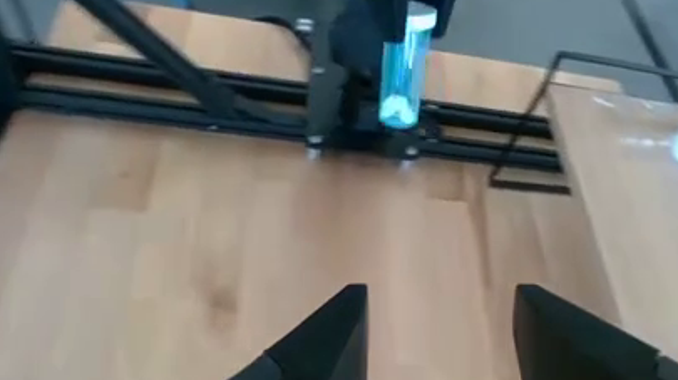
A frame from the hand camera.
Along the direction of approach, how far does the small bottle near (405,54) lie ahead of the tips? Give it in centimetres. Digits only.
18.8
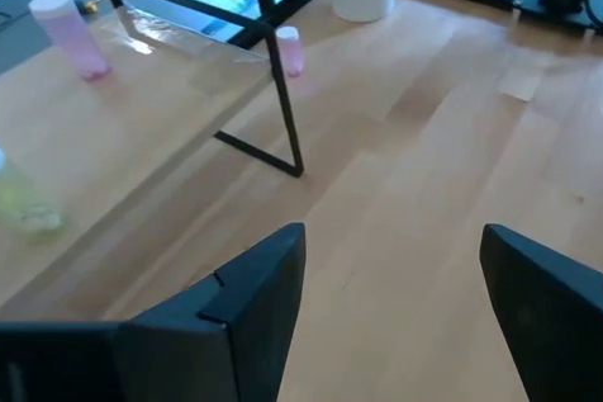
Along the direction of approach, how far does the pink bottle near (53,9) lie ahead of the tips? Give it in centimetres. Digits only.
21.2
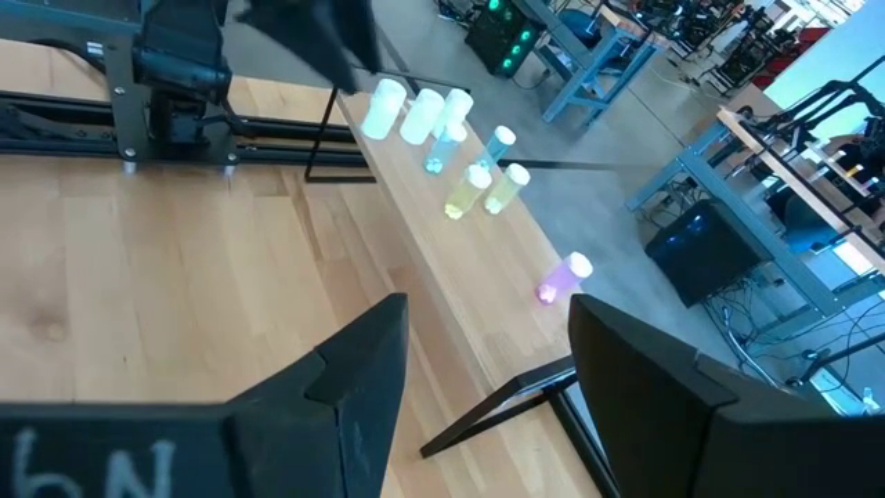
Along the direction of approach, how far does the small bottle near (474,181) lie ahead of the tips? Give it in centimetres. Digits only.
34.7
